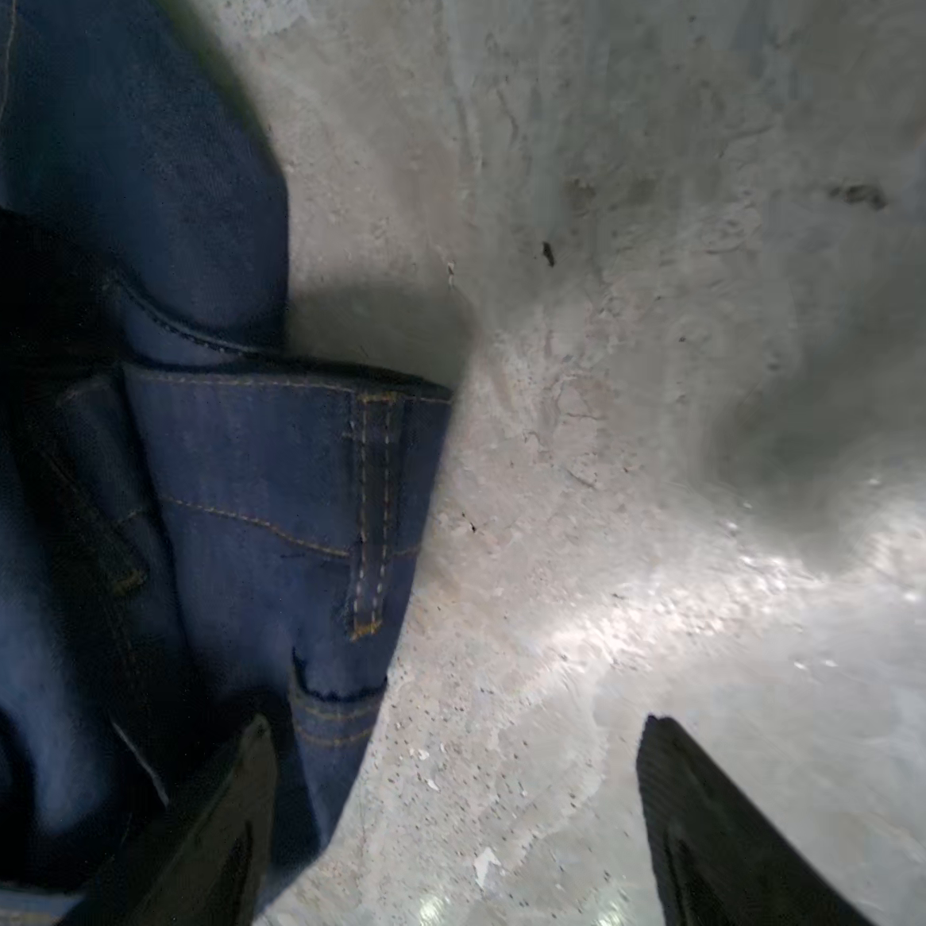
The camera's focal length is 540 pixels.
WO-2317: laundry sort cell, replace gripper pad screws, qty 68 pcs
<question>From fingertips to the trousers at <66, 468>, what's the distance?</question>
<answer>14.0 centimetres</answer>
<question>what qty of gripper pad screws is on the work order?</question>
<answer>The work order lists 68 pcs of gripper pad screws.</answer>
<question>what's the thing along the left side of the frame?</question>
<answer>dark blue denim garment</answer>
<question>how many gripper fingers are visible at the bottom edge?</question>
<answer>Two gripper fingers are visible.</answer>
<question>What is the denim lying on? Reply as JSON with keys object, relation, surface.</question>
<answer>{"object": "denim garment", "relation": "on", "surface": "grey concrete-like surface"}</answer>
